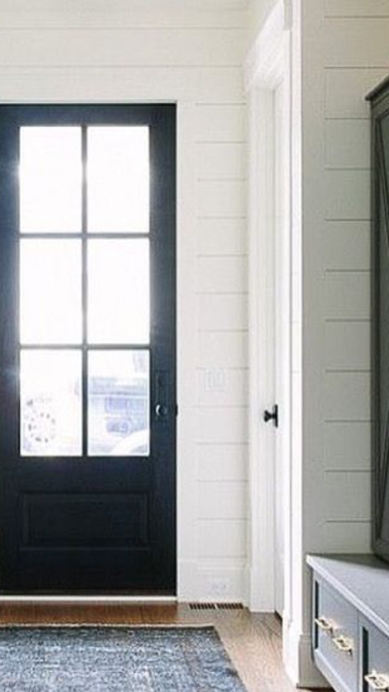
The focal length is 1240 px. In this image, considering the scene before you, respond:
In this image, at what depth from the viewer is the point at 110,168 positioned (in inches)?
215

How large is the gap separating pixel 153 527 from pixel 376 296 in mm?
1929

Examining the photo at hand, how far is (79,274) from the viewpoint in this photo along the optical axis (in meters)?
5.45

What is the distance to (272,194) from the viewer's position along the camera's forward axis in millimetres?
5246

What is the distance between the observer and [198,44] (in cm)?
543

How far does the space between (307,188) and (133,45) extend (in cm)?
173

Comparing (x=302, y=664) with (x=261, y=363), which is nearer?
(x=302, y=664)

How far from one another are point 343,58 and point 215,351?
1.73m

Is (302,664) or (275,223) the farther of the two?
(275,223)

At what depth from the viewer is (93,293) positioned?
17.9 ft

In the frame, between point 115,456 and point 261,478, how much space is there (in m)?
0.66

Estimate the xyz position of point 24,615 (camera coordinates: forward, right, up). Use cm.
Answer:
(516, -71, -112)

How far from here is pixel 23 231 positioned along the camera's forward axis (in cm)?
545

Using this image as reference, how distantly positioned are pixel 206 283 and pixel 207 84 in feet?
2.86

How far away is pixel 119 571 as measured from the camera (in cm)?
547

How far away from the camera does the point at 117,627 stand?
4.89m

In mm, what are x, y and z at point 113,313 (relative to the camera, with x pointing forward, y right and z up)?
(5450, -356, 143)

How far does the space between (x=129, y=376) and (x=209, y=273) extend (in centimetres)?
57

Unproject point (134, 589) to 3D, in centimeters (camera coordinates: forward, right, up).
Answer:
(547, -27, -108)

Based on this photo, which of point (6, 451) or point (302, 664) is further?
point (6, 451)

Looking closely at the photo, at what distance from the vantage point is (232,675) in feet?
13.7
